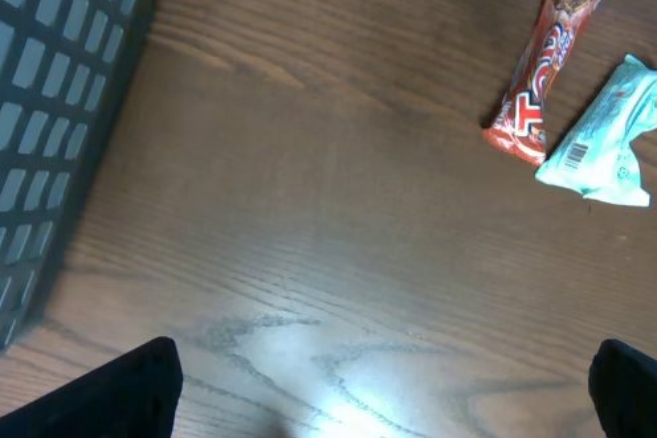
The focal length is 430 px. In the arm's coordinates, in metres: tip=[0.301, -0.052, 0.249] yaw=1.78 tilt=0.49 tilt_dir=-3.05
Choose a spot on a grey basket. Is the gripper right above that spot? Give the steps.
Grey basket: at (53, 25)
Going straight down, the gripper lands at: (365, 260)
Error right in the image ~ -0.177 m
Error up in the image ~ 0.140 m
Image right, in the arm's axes = (cos(yaw), sin(yaw)) = (cos(1.78), sin(1.78)) = (-0.208, 0.978)
Image up, in the arm's axes = (-sin(yaw), cos(yaw)) = (-0.978, -0.208)
Move = error right * image right + error up * image up = -0.177 * (-0.208, 0.978) + 0.140 * (-0.978, -0.208) = (-0.100, -0.202) m
New position = tip + move = (0.301, -0.052) + (-0.100, -0.202) = (0.201, -0.254) m
Distance to move = sqrt((-0.100)**2 + (-0.202)**2) = 0.225 m
Lined up (within 0.02 m)? 0.225 >= 0.02, so no
